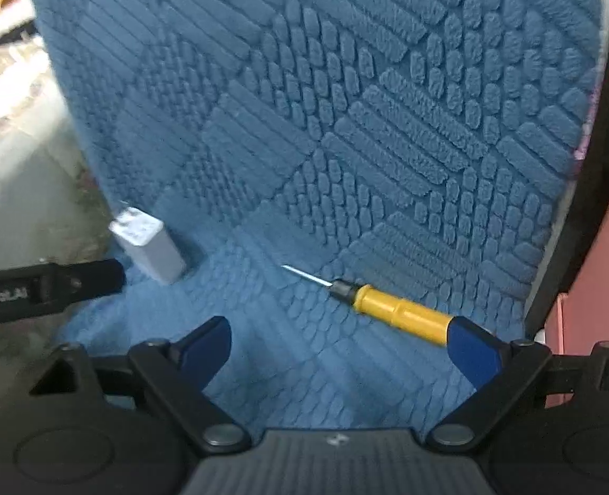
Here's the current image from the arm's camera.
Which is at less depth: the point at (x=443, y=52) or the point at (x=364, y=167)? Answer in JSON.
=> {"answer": "point at (x=443, y=52)"}
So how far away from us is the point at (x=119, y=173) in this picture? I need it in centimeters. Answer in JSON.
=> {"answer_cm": 30.9}
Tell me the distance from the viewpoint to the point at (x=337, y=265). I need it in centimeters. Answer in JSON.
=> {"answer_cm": 28.1}
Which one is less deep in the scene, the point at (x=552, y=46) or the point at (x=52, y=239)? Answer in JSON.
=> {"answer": "point at (x=552, y=46)"}
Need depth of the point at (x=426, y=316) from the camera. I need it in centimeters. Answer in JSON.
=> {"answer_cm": 24.1}
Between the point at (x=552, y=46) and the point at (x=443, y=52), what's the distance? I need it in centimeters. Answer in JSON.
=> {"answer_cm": 5.0}
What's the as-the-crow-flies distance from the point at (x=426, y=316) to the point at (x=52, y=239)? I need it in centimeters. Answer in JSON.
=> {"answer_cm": 32.0}
